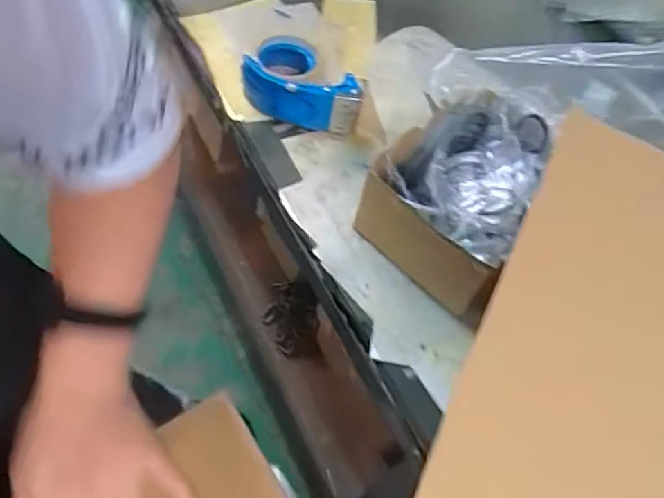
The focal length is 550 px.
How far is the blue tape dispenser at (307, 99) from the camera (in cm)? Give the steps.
Endpoints: (242, 61), (359, 112)
Actual size ≈ 15.9 cm
Size in pixels = √((359 - 242)² + (112 - 61)²) = 128 px
Depth = focal length × actual size / size in pixels = 550 × 15.9 / 128 = 68.3 cm
